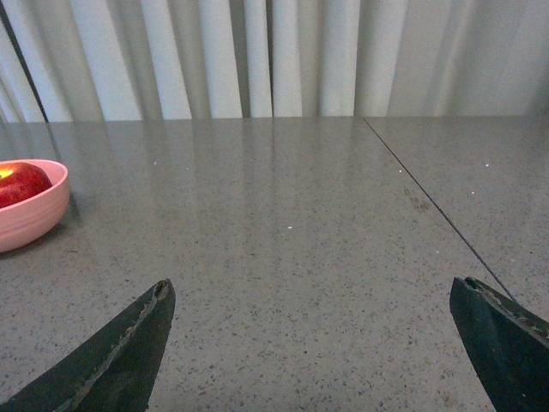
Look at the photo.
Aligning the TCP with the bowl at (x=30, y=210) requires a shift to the left.
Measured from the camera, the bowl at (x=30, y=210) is 0.296 meters away.
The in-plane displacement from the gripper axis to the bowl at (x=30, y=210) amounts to 0.222 meters to the left and 0.079 meters down.
